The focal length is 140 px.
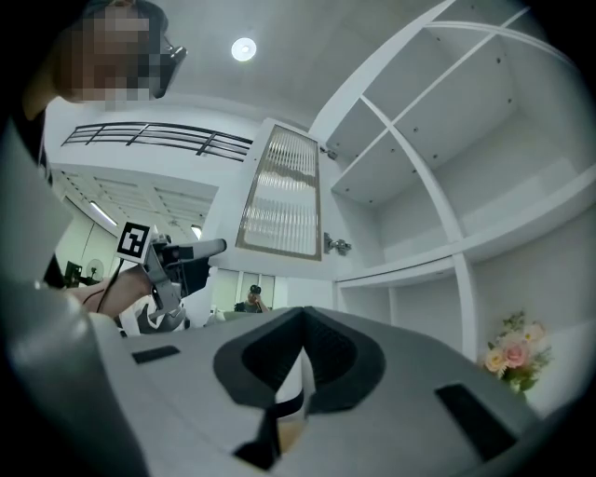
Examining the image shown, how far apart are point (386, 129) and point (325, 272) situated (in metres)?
0.407

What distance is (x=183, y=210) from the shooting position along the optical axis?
90.21 inches

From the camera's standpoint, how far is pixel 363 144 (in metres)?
0.589

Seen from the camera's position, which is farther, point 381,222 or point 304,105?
point 304,105

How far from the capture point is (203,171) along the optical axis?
1.468 meters

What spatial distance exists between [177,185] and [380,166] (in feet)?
7.406

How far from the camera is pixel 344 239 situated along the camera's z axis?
1.383ft

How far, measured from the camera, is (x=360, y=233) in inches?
18.40

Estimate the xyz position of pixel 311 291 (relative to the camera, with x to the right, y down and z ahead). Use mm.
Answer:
(66, 387, 960)

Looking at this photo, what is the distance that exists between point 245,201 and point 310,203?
0.190 m

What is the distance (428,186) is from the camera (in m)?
0.176

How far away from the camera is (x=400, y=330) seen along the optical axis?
2.55 inches

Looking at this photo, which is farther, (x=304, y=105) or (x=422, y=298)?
(x=304, y=105)

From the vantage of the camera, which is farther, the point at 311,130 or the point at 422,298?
the point at 311,130

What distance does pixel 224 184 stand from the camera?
1540 mm

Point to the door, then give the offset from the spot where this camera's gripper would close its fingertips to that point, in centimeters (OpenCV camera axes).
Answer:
[278, 196], offset (-5.9, -16.8, 27.6)

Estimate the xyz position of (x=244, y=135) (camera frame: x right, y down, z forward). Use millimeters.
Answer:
(-1263, -2214, 2552)

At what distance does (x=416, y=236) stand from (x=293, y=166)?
47.6 centimetres
